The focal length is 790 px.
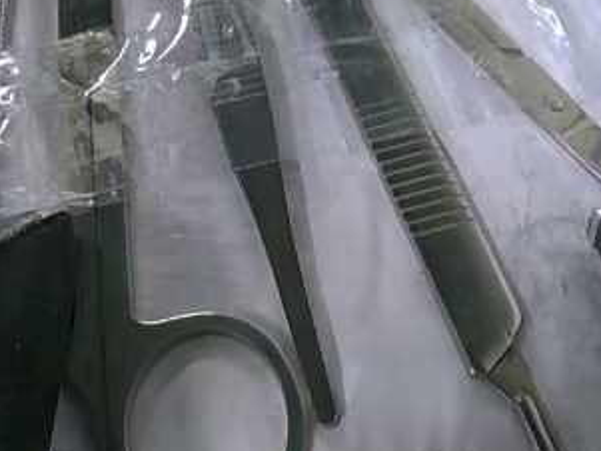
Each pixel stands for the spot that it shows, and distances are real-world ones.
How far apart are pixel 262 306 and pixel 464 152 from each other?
0.04 metres

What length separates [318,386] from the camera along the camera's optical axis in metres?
0.09

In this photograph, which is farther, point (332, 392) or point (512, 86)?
point (512, 86)

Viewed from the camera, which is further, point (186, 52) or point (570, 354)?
point (186, 52)

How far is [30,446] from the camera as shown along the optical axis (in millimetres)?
87

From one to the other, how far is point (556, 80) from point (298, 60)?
0.04 meters

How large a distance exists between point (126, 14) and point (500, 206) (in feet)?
0.21

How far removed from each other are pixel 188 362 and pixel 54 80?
48 millimetres

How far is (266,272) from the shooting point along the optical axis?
102mm

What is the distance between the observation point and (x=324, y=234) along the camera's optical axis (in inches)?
4.08

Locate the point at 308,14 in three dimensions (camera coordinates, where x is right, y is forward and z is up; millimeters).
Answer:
(1, 121, 33)

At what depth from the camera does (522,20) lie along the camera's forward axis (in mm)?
119

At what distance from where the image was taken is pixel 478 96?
0.373ft

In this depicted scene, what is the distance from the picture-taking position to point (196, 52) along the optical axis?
0.383 feet

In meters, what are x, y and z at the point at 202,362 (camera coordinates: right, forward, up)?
(-0.012, 0.096, -0.016)

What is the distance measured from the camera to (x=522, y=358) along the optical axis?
0.312ft

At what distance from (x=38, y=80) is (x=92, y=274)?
34mm

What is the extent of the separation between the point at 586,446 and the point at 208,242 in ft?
0.17

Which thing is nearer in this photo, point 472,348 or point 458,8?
point 472,348

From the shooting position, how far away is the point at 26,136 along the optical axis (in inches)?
4.29

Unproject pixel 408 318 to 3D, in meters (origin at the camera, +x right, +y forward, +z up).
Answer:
(0.013, 0.098, -0.011)
